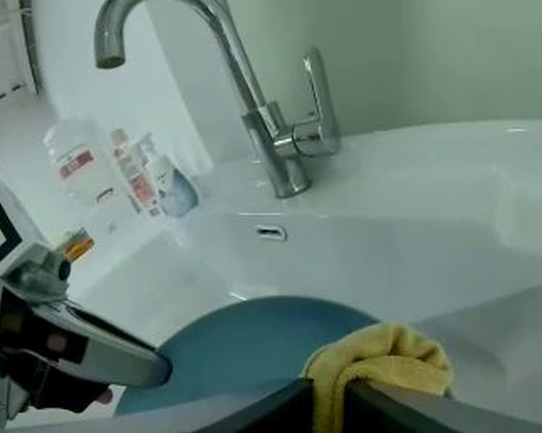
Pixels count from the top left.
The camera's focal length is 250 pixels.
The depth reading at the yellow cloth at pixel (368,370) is 9 centimeters.
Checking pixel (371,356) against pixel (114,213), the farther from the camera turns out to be pixel (114,213).
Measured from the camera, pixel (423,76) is 30 centimeters away.
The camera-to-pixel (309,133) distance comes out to 25 centimeters.
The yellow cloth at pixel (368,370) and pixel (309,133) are 22 centimeters apart.
